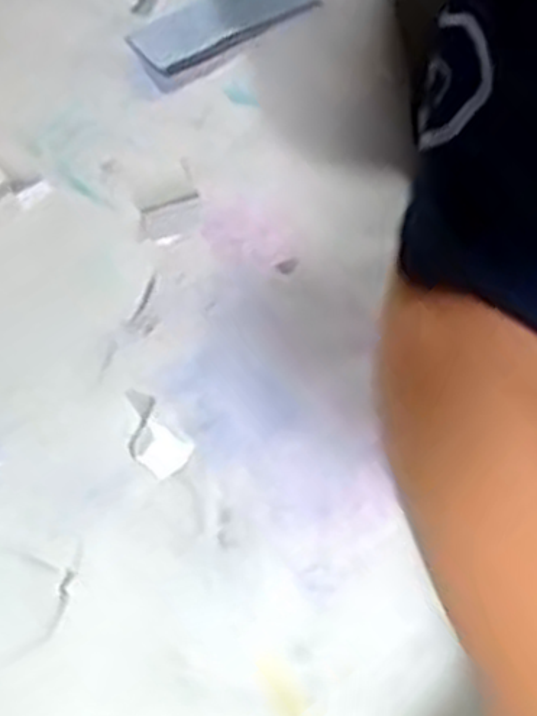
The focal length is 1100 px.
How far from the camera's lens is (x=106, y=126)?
726 millimetres

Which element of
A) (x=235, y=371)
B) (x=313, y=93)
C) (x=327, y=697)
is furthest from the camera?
(x=313, y=93)

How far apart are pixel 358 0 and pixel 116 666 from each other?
479mm

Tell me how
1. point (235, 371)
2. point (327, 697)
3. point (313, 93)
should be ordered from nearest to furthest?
point (327, 697)
point (235, 371)
point (313, 93)

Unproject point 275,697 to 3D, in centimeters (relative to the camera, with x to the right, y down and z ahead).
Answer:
(0.3, 15.1, 48.5)

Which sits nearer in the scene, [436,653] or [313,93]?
[436,653]

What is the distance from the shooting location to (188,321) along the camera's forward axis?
619 mm

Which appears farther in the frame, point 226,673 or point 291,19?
point 291,19

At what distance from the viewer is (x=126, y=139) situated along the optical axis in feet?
2.332

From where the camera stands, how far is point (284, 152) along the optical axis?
67.5 cm

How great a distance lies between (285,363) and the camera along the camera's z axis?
59.5 centimetres

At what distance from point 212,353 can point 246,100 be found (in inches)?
7.41

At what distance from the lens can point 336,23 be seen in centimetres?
74.5

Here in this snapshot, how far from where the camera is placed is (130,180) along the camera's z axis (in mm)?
680

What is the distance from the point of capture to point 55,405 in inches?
23.33

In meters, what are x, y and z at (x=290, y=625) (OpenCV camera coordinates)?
(0.010, 0.124, 0.506)

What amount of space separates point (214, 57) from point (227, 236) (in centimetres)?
15.0

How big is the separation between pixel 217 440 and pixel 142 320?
9.1 cm

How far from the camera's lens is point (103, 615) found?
521 millimetres

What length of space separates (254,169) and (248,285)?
0.087 metres

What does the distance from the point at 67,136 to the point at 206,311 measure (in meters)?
0.180

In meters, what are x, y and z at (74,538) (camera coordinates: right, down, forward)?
(-0.093, 0.088, 0.542)
